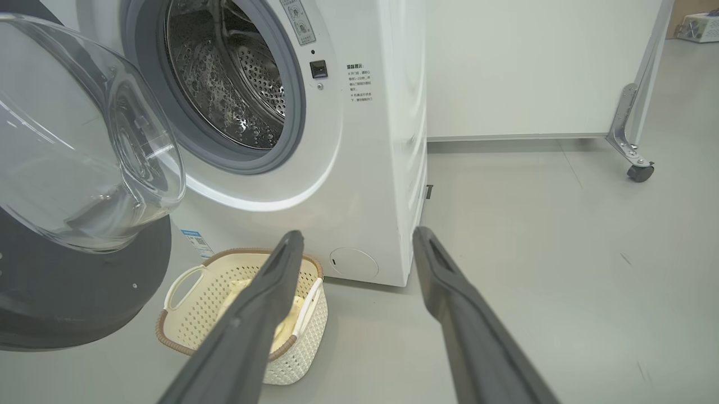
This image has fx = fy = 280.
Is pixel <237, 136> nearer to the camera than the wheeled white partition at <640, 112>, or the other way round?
pixel <237, 136>

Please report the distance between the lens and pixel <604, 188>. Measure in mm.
763

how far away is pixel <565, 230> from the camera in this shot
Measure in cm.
66.9

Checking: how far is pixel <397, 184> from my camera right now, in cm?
44.3

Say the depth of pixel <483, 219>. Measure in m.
0.749

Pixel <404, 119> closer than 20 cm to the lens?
No

